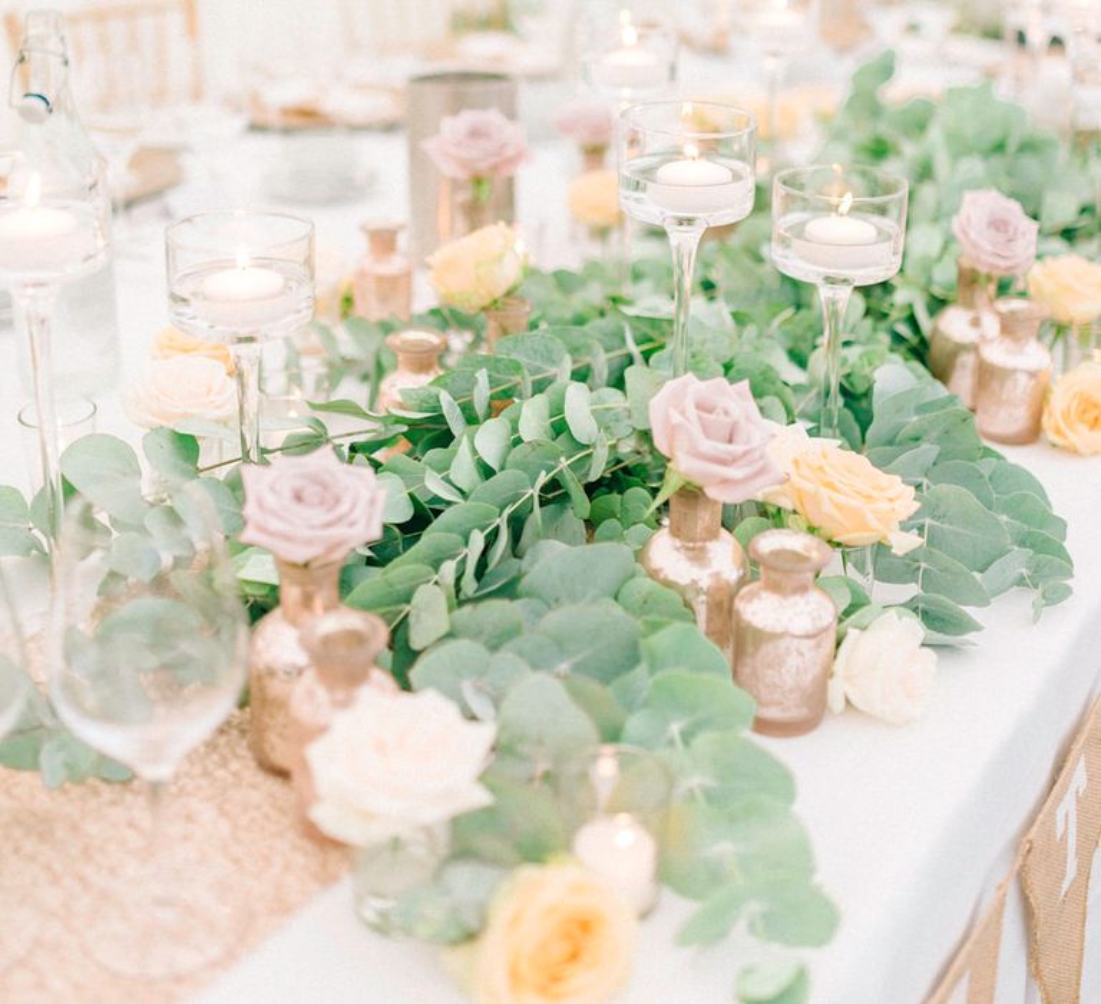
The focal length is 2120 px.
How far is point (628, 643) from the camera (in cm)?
104.1
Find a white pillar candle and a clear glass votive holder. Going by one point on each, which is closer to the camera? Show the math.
White pillar candle: pixel (621, 856), depth: about 94.6 cm
Clear glass votive holder: pixel (68, 431), depth: about 125.5 cm
Comparison: 94.6 < 125.5
Closer: white pillar candle
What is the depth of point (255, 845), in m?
1.018
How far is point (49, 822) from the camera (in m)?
1.031
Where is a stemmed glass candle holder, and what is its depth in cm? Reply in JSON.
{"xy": [685, 181], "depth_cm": 125.0}
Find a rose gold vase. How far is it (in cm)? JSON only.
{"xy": [330, 687], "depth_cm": 97.6}
